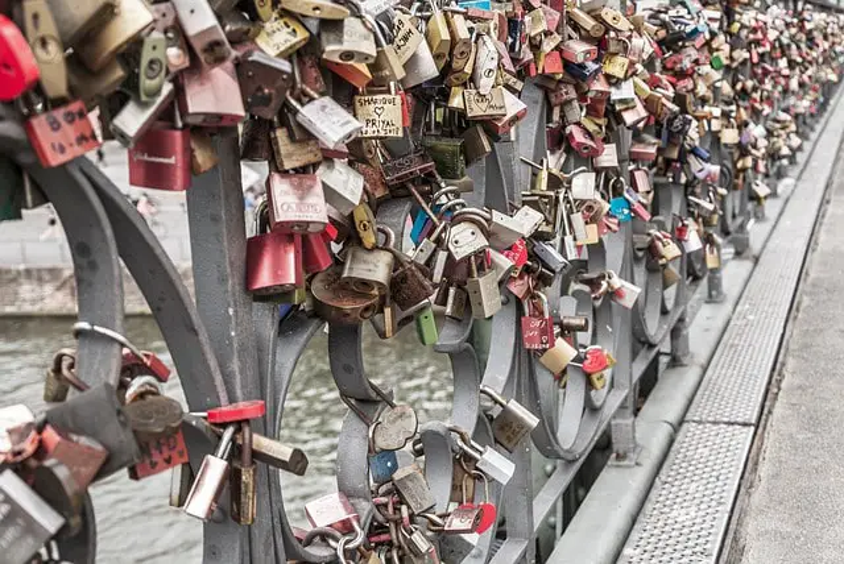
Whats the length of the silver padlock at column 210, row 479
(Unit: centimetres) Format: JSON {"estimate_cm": 6.7}
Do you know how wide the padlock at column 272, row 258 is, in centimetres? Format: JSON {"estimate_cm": 3.9}
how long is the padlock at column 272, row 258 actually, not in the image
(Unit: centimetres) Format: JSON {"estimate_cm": 6.7}
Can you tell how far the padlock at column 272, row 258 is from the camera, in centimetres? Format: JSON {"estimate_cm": 113.8}
